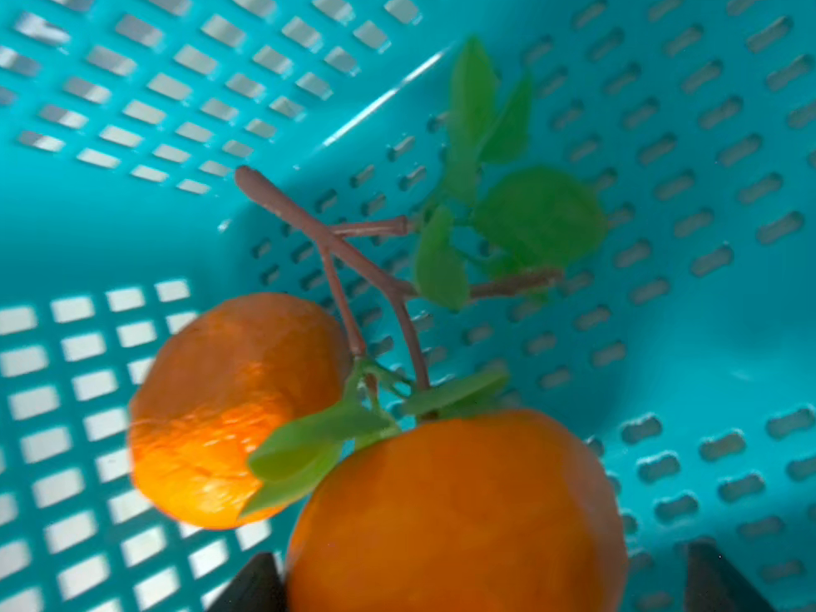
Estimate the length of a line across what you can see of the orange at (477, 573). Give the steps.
Actual size ≈ 5.4 cm
Endpoints: (289, 600), (625, 552)
Size in pixels = √((625 − 289)² + (600 − 552)²) = 339 px
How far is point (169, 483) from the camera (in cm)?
12.6
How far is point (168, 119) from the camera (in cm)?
15.0
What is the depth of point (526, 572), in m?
0.082
